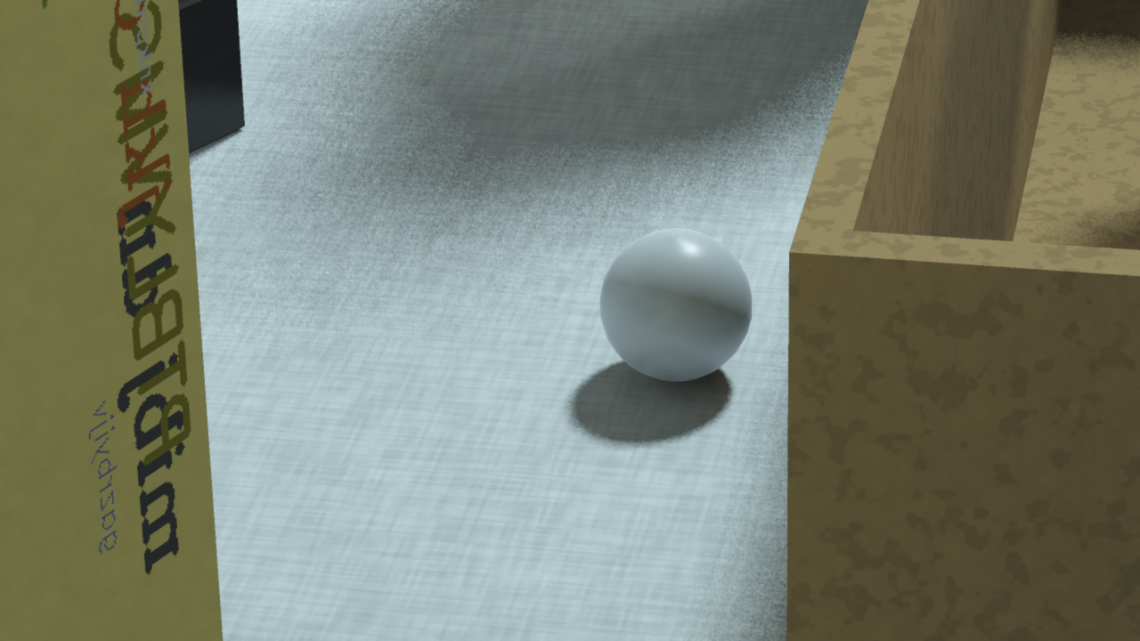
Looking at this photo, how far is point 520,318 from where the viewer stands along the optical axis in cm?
70.0

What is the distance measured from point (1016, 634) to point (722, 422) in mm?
196

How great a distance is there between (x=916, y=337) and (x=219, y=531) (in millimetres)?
206

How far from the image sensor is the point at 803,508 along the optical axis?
1.544 feet

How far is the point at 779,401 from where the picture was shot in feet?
2.21

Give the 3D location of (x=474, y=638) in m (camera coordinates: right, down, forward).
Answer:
(-0.014, 0.048, 0.609)

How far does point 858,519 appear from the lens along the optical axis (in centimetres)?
47.0

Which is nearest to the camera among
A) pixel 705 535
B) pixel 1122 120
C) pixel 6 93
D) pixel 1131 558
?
pixel 6 93

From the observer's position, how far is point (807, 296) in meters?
0.46

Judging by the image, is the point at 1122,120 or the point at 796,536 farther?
the point at 1122,120

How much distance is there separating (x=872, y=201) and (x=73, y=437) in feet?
0.48

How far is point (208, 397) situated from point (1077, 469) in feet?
0.81

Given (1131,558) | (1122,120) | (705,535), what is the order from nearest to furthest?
(1131,558)
(705,535)
(1122,120)

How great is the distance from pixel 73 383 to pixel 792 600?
14.1 centimetres

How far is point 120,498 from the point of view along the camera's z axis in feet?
1.21

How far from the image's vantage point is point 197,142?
0.76 metres

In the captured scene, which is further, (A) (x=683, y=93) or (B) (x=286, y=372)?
(A) (x=683, y=93)

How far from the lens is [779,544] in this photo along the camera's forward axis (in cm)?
63.2

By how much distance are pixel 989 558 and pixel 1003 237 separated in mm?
228

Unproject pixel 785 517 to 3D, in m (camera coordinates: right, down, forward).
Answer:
(0.034, 0.031, 0.639)

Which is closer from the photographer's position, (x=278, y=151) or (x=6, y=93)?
(x=6, y=93)

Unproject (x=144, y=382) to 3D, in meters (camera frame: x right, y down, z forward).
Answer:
(-0.038, 0.006, 0.366)

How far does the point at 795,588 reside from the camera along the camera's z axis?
476 mm
